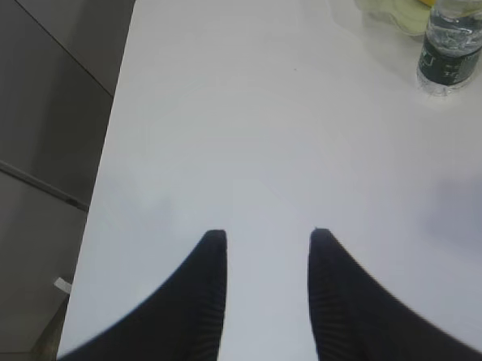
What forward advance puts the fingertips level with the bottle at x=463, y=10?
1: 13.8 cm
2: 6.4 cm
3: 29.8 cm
3
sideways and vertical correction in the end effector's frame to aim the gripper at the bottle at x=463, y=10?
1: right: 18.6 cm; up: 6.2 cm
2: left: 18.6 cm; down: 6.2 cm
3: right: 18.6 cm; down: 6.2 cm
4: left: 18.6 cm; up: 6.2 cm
1
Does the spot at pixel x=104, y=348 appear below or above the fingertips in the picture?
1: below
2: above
1
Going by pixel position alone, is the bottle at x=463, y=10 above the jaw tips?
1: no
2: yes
2
